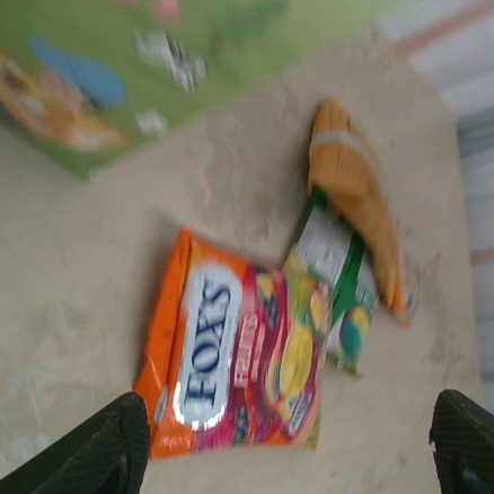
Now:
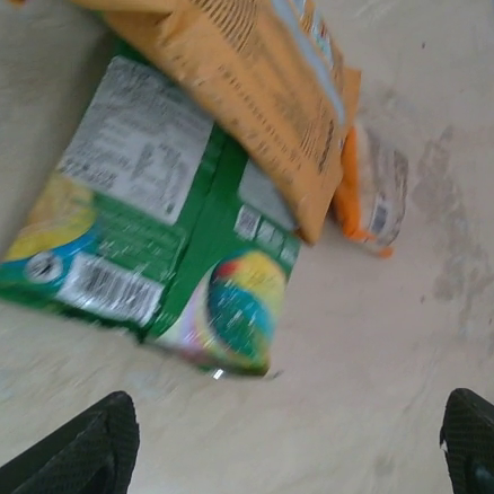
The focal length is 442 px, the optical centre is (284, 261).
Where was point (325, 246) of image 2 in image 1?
[377, 313]
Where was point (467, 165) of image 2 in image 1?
[447, 278]
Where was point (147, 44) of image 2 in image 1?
[345, 210]
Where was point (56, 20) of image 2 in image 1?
[289, 188]
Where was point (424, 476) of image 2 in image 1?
[422, 477]
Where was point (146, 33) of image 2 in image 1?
[347, 206]
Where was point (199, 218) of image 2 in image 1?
[344, 285]
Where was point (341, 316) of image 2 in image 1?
[383, 356]
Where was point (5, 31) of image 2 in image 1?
[275, 192]
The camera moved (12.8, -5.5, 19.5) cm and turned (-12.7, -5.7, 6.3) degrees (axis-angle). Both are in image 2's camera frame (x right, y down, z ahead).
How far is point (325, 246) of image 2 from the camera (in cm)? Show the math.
Same point in image 1: (377, 313)
Lens distortion: small
Without the rotation = (377, 313) rotated by (12.7, 5.7, -6.3) degrees = (424, 201)
Parallax in x = 424 - 325 = 99 px
Pixels from centre = 424 - 284 = 140 px
Depth = (focal length * move right - pixels from centre * move ahead) / parallax = (442 * 12.8 - 140 * 19.5) / 99 = (5657.6 - 2730) / 99 = 2927.6 / 99 = 29.6 cm
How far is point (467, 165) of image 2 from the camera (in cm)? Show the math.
Same point in image 1: (447, 278)
Lens distortion: small
Without the rotation = (447, 278) rotated by (12.7, 5.7, -6.3) degrees = (499, 156)
Parallax in x = 499 - 467 = 32 px
Pixels from centre = 499 - 284 = 215 px
Depth = (focal length * move right - pixels from centre * move ahead) / parallax = (442 * 12.8 - 215 * 19.5) / 32 = (5657.6 - 4192.5) / 32 = 1465.1 / 32 = 45.8 cm
